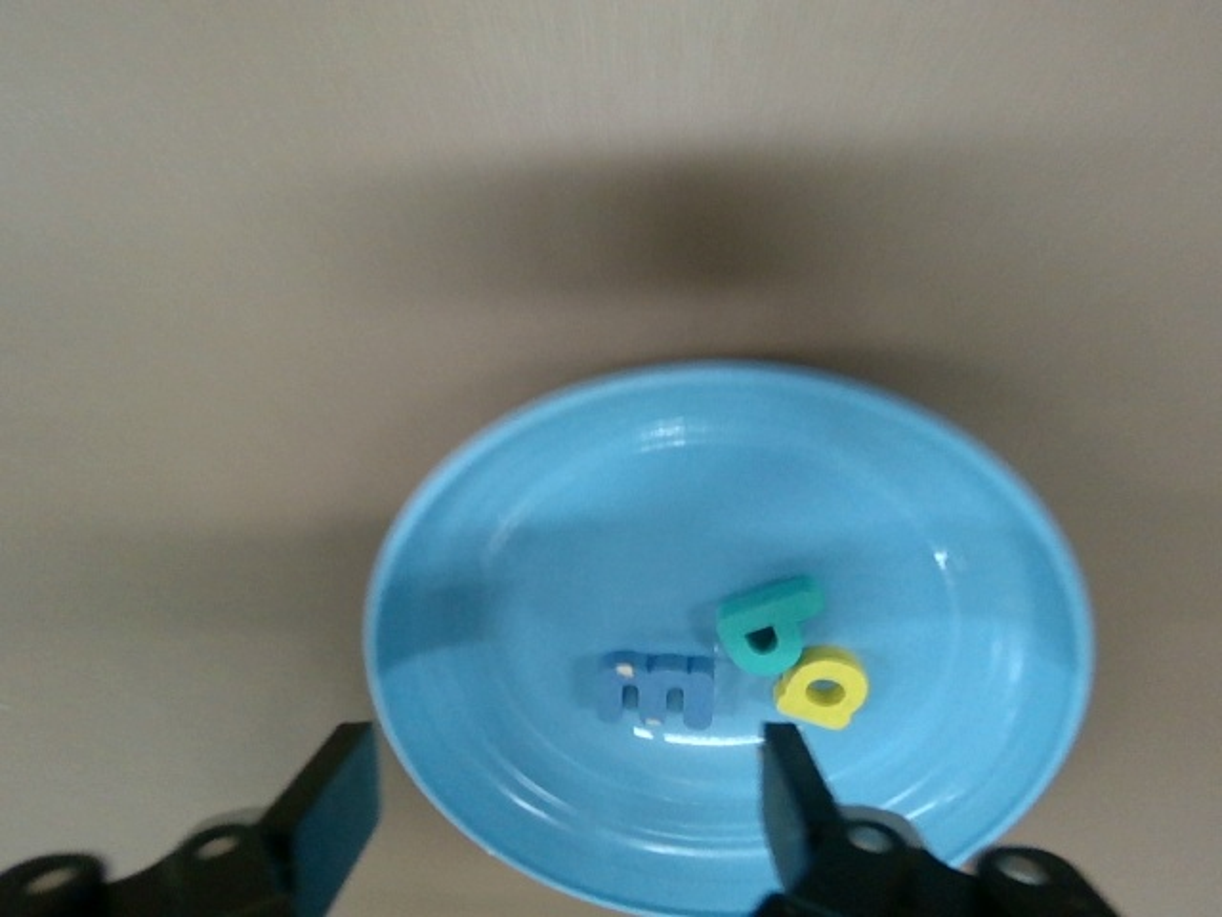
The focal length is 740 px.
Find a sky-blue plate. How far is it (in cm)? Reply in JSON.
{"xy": [573, 497], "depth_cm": 20.6}
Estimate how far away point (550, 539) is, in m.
0.213
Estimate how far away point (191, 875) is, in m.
0.101
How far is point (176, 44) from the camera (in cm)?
17.3
